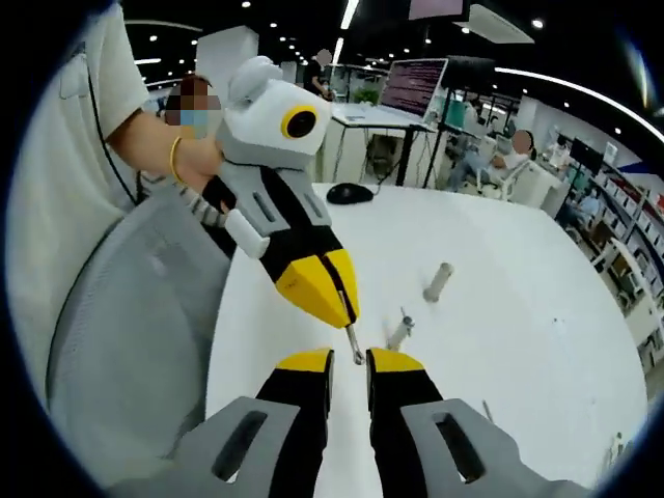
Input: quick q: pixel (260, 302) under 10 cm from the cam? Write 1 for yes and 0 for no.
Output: 0
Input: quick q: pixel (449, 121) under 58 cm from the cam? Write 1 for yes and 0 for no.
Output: 0
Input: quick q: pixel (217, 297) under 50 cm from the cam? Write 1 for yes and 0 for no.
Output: 1
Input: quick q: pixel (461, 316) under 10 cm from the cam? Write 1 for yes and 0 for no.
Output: 0
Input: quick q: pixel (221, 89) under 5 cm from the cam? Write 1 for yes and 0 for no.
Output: 0
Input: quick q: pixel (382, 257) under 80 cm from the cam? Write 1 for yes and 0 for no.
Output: 1
